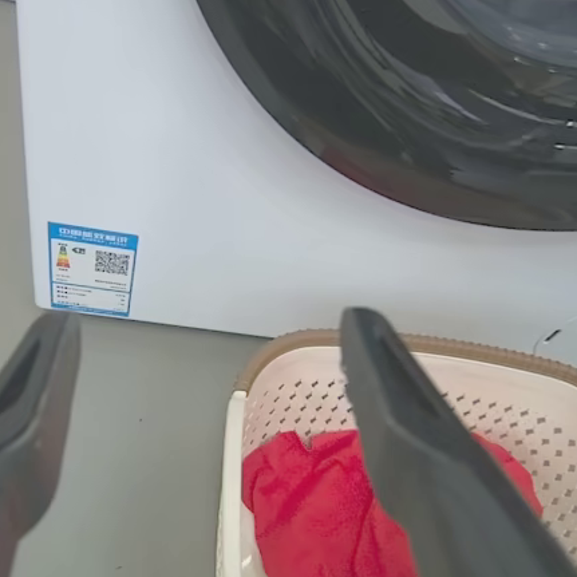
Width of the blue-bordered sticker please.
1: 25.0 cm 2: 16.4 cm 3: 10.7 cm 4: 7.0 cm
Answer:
4
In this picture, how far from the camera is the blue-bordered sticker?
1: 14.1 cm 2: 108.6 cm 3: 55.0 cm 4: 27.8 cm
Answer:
3
